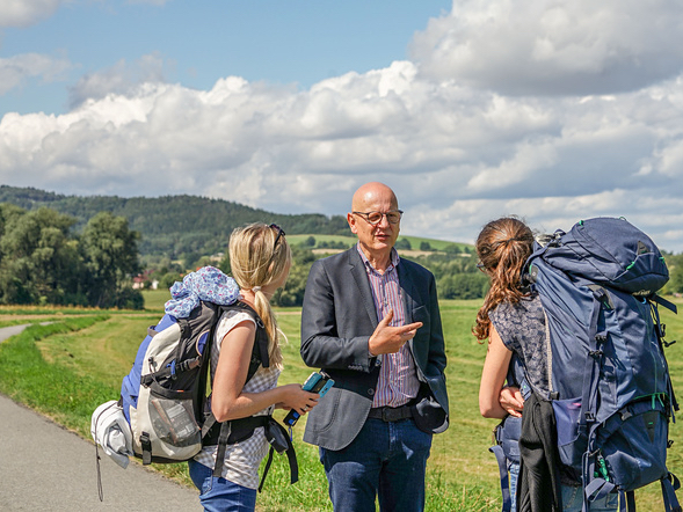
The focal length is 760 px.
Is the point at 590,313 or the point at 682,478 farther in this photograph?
the point at 682,478

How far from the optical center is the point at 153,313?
7181cm

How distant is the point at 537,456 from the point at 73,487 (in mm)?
5033

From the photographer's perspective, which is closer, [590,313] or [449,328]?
[590,313]

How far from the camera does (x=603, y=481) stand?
9.67 ft

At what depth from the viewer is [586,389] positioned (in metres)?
2.97

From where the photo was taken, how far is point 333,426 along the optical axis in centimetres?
355

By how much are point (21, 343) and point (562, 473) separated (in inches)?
947

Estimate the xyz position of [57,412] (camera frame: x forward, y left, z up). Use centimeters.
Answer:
(1081, 403, -223)

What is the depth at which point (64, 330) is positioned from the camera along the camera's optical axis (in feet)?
118

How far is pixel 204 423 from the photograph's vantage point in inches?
128

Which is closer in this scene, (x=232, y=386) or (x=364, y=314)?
(x=232, y=386)

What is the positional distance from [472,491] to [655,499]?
13.3ft

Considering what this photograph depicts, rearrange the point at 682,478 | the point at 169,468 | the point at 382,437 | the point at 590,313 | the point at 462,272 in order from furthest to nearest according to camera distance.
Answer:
the point at 462,272 > the point at 682,478 > the point at 169,468 > the point at 382,437 > the point at 590,313

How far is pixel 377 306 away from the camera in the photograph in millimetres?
3767

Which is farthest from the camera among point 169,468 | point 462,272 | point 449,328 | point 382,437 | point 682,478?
point 462,272

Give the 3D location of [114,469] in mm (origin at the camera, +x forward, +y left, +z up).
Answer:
(7397, 2212, -2083)

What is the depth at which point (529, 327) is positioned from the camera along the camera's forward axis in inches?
125

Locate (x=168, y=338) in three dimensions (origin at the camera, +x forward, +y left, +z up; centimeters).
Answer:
(314, 72, -34)

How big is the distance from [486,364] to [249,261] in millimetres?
1145

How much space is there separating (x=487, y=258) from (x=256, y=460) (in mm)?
1387

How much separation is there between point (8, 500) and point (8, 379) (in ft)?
30.0

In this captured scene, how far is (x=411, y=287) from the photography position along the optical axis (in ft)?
12.6
